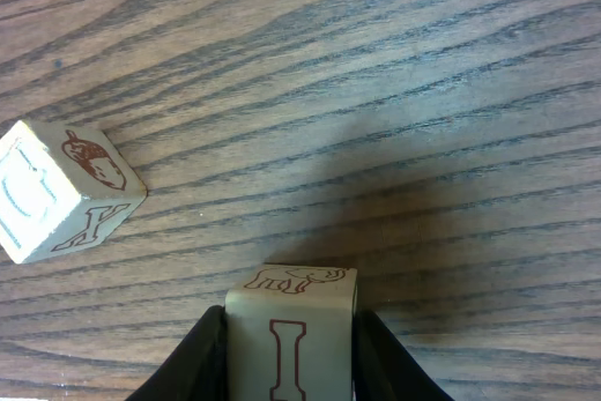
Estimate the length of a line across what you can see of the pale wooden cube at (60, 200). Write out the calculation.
True size ≈ 4.3 cm
Edge pixels: (7, 133), (95, 244)
Apparent size = √((95 - 7)² + (244 - 133)²) = 142 px
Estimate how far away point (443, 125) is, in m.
0.106
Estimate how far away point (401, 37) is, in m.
0.108
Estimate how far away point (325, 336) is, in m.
0.083
